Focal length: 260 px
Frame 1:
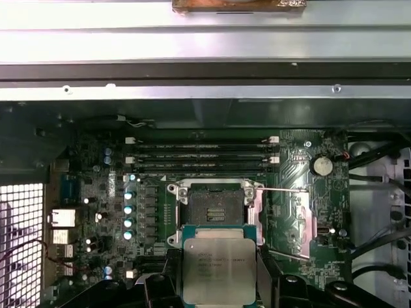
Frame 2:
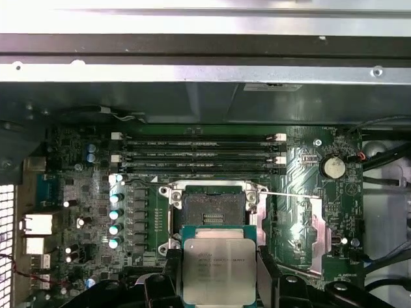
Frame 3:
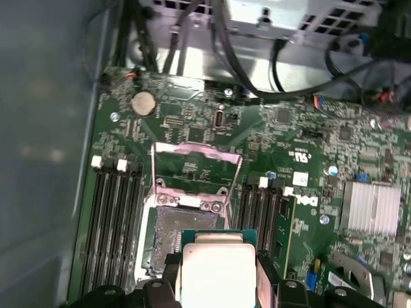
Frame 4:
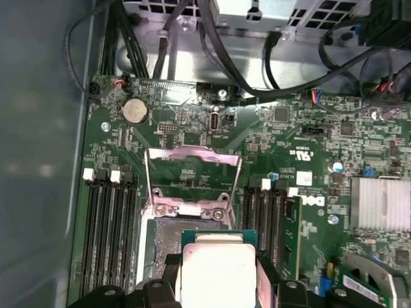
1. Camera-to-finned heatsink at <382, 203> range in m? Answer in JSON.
{"result_m": 0.204}
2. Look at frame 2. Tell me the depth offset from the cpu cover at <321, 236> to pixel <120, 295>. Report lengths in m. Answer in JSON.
{"result_m": -0.092}
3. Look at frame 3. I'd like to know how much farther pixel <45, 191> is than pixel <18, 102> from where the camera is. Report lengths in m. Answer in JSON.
{"result_m": 0.035}
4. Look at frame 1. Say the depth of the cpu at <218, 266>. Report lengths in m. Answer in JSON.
{"result_m": 0.149}
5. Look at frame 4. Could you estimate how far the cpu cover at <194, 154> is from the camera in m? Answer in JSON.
{"result_m": 0.211}
